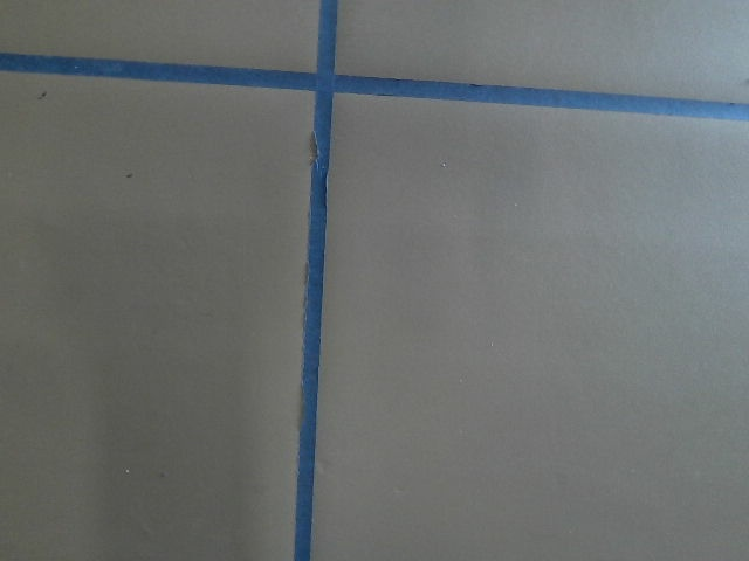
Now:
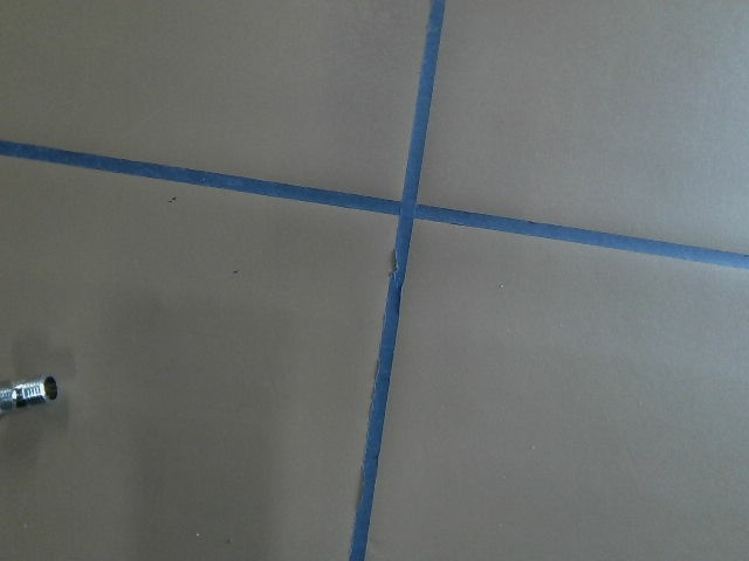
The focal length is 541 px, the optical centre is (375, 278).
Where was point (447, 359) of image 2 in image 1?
[387, 255]
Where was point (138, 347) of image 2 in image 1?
[29, 273]
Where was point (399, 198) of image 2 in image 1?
[313, 69]
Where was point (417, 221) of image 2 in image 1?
[337, 96]
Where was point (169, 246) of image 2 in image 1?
[46, 152]
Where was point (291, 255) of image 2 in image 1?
[193, 150]
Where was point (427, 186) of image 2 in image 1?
[346, 51]
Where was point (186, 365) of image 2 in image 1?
[87, 288]
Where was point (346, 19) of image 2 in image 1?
out of view
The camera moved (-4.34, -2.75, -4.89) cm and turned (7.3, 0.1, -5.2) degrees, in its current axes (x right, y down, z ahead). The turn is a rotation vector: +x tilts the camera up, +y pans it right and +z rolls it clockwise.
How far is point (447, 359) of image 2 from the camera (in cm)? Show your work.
Match in image 1: (387, 255)
Lens distortion: small
Corrected for the turn = (387, 255) rotated by (-7.3, -0.1, 5.2) degrees = (385, 325)
Disparity in x = 385 - 447 = -62 px
Pixels from centre = 385 - 375 = 10 px
Depth = (focal length * move right - pixels from centre * move ahead) / disparity = (541 * (-4.34) - 10 * (-4.89)) / (-62) = (-2347.94 - (-48.9)) / (-62) = -2299.04 / (-62) = 37.1 cm
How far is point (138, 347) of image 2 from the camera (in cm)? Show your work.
Match in image 1: (29, 273)
Lens distortion: small
Corrected for the turn = (29, 273) rotated by (-7.3, -0.1, 5.2) degrees = (25, 310)
Disparity in x = 25 - 138 = -113 px
Pixels from centre = 25 - 375 = -350 px
Depth = (focal length * move right - pixels from centre * move ahead) / disparity = (541 * (-4.34) - (-350) * (-4.89)) / (-113) = (-2347.94 - 1711.5) / (-113) = -4059.44 / (-113) = 35.9 cm
